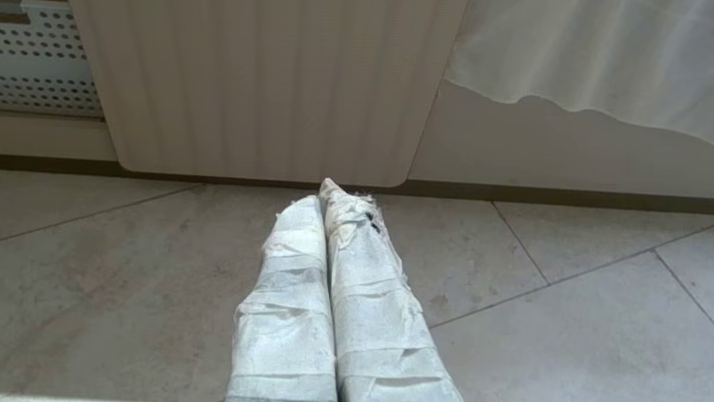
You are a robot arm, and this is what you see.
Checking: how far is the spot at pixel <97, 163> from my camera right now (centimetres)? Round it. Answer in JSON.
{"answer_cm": 81}
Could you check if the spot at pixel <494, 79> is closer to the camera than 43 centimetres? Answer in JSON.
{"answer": false}
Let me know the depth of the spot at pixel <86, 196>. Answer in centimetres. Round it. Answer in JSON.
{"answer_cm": 80}
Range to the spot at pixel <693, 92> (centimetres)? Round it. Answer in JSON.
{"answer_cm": 71}
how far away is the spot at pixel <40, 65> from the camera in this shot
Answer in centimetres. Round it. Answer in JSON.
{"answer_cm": 72}
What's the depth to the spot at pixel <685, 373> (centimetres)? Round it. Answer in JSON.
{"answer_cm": 77}
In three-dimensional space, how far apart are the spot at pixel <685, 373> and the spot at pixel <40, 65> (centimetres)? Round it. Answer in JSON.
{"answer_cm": 93}
